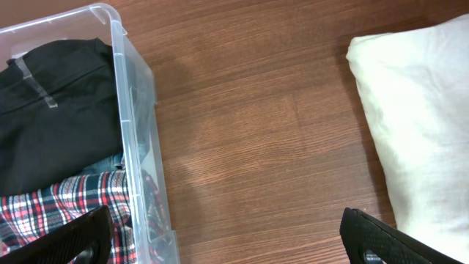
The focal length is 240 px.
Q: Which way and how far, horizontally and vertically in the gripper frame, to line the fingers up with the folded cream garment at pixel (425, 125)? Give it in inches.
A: Shift 10.1 inches to the right and 2.0 inches down.
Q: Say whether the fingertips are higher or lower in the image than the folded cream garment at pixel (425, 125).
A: The fingertips are lower in the image.
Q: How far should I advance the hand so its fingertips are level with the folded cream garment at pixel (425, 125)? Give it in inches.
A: About 8.7 inches, forward only.
